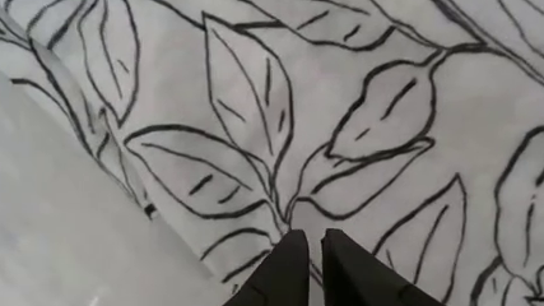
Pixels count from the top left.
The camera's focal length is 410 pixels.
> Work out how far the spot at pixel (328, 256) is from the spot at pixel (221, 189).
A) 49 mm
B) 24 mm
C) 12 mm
A
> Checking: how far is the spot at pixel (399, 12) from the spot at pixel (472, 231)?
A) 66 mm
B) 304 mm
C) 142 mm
A
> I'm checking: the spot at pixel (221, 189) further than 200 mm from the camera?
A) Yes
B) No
B
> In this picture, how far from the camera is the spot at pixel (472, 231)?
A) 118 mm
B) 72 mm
A
